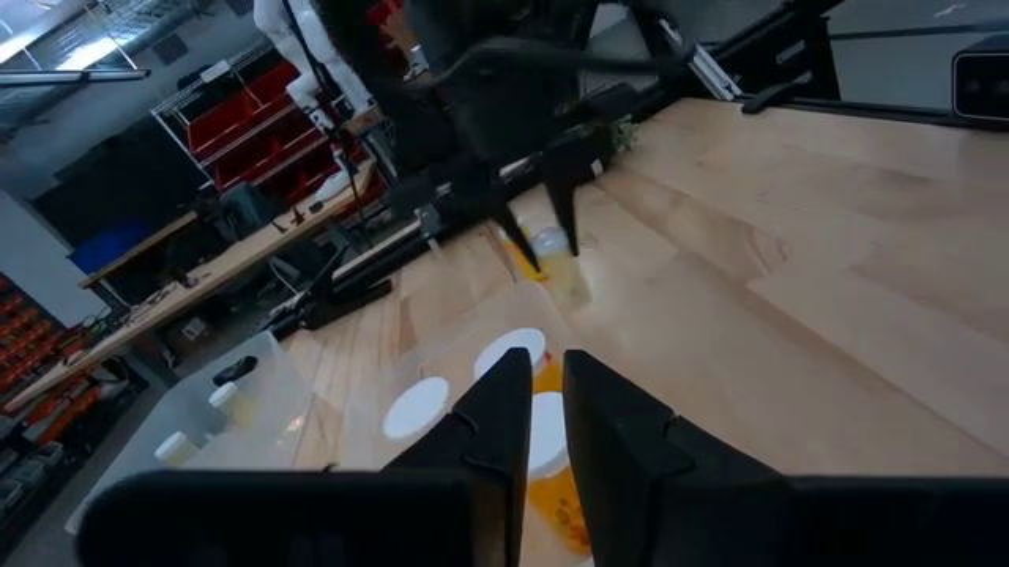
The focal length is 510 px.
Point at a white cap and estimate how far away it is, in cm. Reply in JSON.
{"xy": [418, 407], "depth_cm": 29.1}
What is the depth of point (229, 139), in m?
3.47
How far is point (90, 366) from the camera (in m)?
2.48
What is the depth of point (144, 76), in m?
4.03
